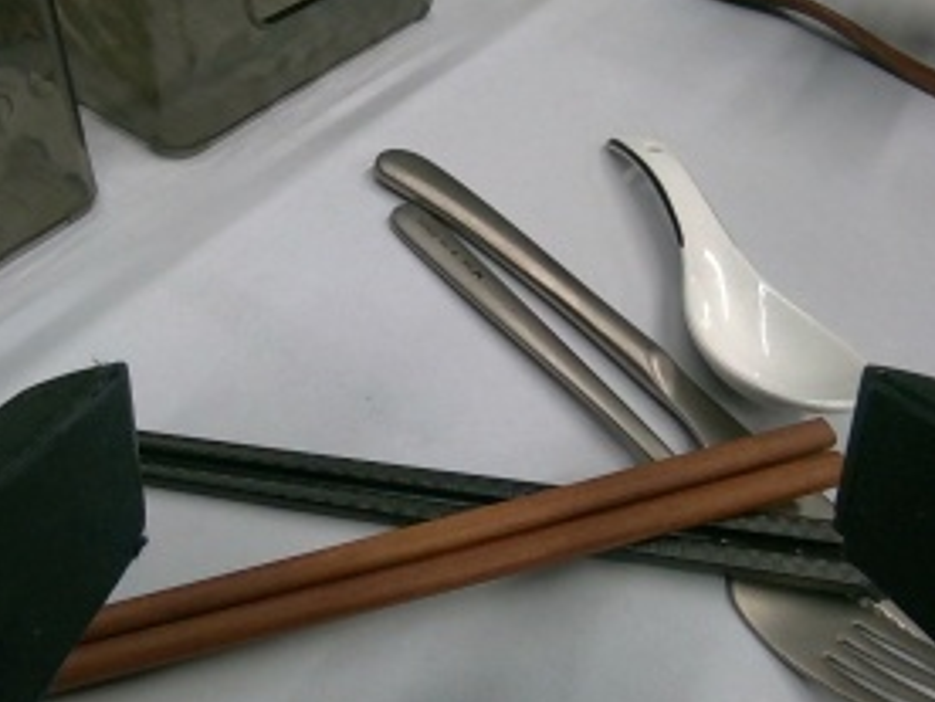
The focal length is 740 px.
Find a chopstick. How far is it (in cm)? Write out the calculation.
Position in the image: (550, 527)
Endpoints: (434, 523), (451, 589)
Size in pixels = √((451 - 434)² + (589 - 523)²) = 68 px
Actual size ≈ 1.3 cm
Depth = focal length · actual size / size in pixels = 740 · 1.3 / 68 = 14.1 cm
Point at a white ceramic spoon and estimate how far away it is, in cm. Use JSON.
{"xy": [770, 351], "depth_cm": 19.1}
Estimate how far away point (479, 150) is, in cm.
25.4
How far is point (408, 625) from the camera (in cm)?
14.3
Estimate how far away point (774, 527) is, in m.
0.158
